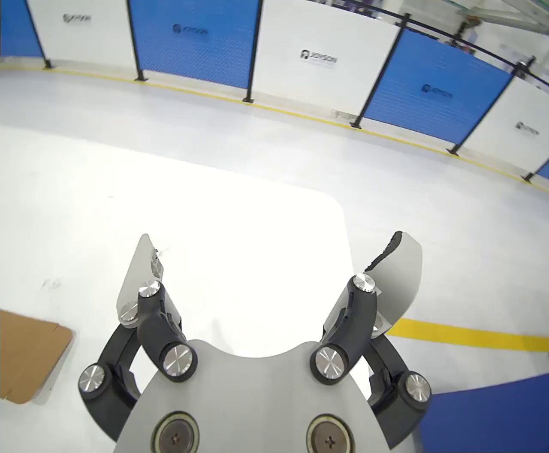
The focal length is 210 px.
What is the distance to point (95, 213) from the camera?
32.0 cm

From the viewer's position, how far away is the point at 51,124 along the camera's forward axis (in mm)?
1682

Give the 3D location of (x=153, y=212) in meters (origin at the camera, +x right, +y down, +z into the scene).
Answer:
(-0.175, -0.008, 0.339)

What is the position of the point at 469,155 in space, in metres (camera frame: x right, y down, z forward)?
(2.958, -0.865, 2.594)

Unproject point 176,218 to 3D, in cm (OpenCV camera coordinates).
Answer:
(-13.7, 0.2, 33.9)

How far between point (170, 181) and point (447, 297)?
157.4 centimetres

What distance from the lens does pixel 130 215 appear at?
32.9cm

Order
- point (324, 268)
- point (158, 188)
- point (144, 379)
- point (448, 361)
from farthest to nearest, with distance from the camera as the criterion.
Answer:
point (448, 361)
point (158, 188)
point (324, 268)
point (144, 379)

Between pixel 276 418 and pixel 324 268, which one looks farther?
pixel 324 268

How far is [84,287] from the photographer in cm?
25.0

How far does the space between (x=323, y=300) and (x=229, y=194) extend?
0.244m

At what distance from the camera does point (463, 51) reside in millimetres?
1811

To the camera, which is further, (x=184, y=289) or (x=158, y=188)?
(x=158, y=188)

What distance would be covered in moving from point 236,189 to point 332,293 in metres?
0.253

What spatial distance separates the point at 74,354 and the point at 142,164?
1.079 feet

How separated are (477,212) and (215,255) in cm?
263.4

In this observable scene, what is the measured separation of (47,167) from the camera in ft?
1.192

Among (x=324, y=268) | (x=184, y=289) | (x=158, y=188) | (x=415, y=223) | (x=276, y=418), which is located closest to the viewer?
(x=276, y=418)

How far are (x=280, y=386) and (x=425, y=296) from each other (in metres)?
1.479

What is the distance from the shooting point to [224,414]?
48mm

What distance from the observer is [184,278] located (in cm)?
27.7

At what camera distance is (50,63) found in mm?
2396

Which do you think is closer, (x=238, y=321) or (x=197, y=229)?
(x=238, y=321)
